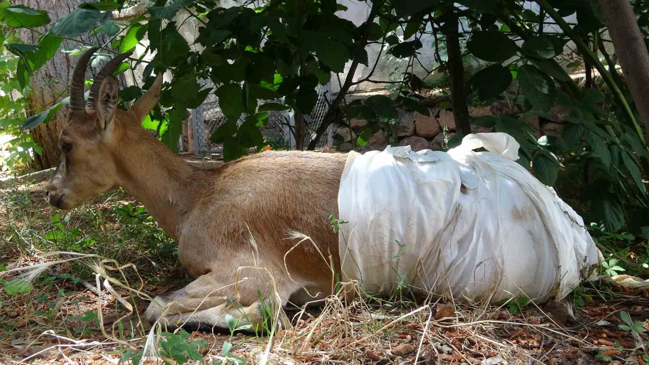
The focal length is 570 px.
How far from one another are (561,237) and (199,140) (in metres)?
7.80

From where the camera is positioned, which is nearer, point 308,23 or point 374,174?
point 374,174

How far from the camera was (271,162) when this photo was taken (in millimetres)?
3816

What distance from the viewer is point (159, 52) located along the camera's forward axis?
3979 millimetres

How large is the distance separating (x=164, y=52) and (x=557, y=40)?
2.77m

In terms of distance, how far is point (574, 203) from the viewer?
18.5 feet

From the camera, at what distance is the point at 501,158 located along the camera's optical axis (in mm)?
3600

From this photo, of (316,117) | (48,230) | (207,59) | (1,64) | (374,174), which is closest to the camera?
(374,174)

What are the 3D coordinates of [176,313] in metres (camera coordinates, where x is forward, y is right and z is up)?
(3.33, -0.87, -0.77)

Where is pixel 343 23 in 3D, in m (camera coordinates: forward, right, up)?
(4.45, 0.15, 1.24)

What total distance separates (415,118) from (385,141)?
2.00 feet

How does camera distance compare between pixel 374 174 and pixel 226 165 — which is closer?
pixel 374 174

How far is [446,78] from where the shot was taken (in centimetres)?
841

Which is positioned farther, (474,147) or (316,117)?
(316,117)

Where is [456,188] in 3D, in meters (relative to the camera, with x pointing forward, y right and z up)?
(3.20, 0.74, -0.04)

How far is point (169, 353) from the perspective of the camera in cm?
229

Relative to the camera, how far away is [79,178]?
401cm

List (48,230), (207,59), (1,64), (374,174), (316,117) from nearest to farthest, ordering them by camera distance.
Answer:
(374,174)
(207,59)
(48,230)
(1,64)
(316,117)

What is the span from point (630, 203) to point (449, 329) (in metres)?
2.69

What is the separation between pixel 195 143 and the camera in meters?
9.92

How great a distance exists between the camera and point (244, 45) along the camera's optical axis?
4086 mm

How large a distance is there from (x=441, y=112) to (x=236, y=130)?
490cm

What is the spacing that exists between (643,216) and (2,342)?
4.47 metres
